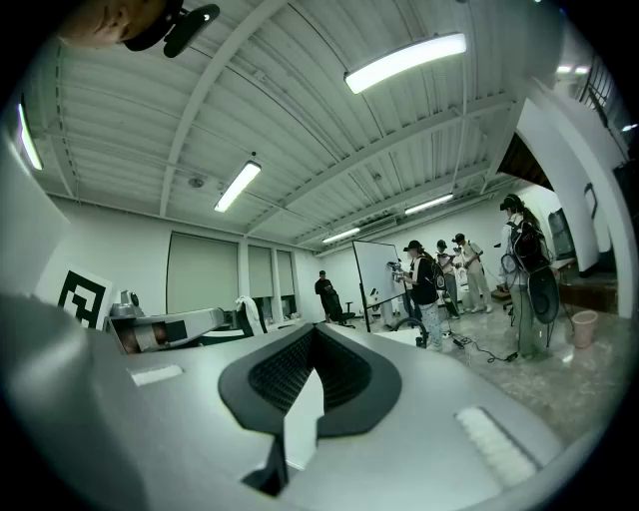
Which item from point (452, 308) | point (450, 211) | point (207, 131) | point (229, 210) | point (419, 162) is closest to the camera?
point (207, 131)

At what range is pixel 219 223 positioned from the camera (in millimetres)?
2887

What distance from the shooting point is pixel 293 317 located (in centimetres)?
401.4

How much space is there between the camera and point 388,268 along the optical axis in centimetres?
215.3

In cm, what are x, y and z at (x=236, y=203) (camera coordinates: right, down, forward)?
(-148.8, -88.1, 248.8)

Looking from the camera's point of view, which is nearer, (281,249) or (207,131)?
(207,131)

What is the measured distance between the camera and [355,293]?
4461 mm

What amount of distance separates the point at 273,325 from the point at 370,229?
363.3cm

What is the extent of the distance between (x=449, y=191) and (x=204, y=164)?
4.844m

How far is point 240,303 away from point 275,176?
1.825 meters

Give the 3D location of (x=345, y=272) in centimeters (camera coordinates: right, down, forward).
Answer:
(89.5, 68.8, 472.8)

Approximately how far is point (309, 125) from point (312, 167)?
668 mm

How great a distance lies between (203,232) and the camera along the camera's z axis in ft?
9.132

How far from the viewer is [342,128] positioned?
1476mm

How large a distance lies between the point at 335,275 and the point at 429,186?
11.919 feet

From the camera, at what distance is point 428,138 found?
156.3cm

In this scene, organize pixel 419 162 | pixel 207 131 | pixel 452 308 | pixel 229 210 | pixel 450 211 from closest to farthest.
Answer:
1. pixel 207 131
2. pixel 452 308
3. pixel 419 162
4. pixel 229 210
5. pixel 450 211

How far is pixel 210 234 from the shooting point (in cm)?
289.4

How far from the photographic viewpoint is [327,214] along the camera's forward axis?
3.487 meters

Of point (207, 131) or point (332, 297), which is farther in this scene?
point (332, 297)

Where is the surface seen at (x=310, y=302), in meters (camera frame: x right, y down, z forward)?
(-0.244, 1.600, 4.534)

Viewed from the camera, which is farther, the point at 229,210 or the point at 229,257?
the point at 229,257

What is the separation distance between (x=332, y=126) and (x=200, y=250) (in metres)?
3.345
